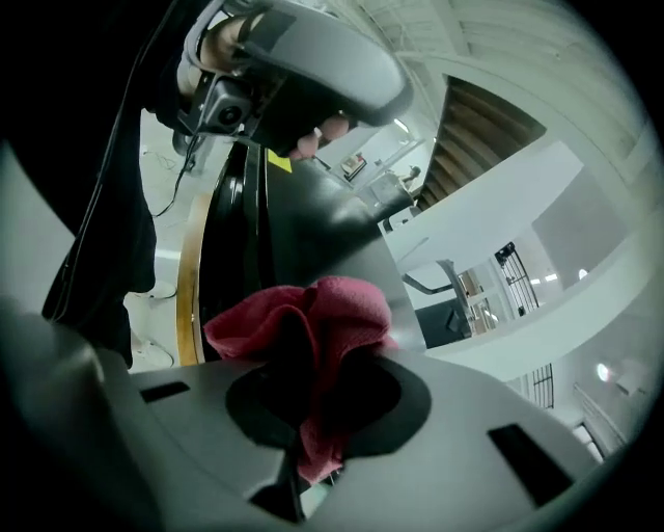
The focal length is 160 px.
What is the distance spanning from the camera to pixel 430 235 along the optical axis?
3.876 ft

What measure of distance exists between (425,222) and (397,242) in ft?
0.893

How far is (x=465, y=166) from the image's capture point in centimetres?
157.8

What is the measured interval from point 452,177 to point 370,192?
51.15 inches

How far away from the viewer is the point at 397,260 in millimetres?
1380

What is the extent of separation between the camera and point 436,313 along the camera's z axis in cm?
106.6

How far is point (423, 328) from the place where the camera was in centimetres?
110.6

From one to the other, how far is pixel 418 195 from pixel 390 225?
5.434ft

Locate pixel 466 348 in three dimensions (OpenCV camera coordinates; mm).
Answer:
(679, 431, 578)

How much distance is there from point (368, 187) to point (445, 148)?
1.363 metres

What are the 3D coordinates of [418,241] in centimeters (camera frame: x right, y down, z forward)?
(75.4, -17.5, 122.9)

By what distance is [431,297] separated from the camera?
44.30 inches

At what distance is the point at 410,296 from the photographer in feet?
4.100

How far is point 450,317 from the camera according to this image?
97.6 centimetres

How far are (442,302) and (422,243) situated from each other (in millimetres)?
520

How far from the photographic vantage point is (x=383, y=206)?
2.317 m

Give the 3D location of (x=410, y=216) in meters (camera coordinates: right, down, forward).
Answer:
(1.003, -0.568, 1.801)
